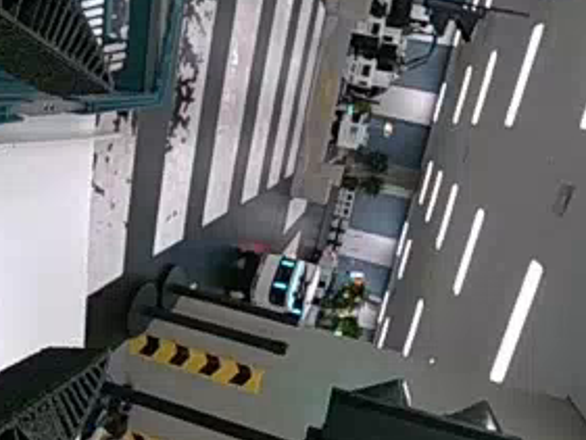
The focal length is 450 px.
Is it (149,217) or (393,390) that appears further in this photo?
(149,217)

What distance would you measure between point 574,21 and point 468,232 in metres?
3.080

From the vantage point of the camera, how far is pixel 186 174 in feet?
9.227

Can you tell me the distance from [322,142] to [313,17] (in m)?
2.348

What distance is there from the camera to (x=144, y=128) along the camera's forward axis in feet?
7.207

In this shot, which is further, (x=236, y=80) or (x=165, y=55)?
(x=236, y=80)

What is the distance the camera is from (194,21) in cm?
241.5

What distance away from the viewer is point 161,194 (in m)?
2.541

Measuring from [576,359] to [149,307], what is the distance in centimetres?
274.7

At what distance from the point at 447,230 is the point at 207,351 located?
6.509m

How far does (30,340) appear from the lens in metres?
0.568

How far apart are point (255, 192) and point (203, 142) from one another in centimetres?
171.8

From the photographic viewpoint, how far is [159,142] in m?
2.377

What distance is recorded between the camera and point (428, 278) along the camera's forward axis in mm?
8742

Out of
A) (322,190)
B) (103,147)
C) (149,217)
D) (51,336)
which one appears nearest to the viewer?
(51,336)

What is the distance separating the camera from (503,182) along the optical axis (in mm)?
5577

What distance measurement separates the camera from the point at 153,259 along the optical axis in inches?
104.39

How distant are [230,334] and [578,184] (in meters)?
2.963

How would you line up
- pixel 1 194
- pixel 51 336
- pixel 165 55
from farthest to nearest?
pixel 51 336 > pixel 1 194 > pixel 165 55

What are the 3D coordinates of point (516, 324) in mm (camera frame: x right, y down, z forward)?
(1991, 933, 4080)

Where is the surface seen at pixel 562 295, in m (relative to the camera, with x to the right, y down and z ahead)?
(1.993, 0.558, 3.392)

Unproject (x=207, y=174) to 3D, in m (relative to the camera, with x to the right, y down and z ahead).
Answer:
(-0.601, -0.323, 3.159)

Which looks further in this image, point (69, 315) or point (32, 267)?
point (69, 315)
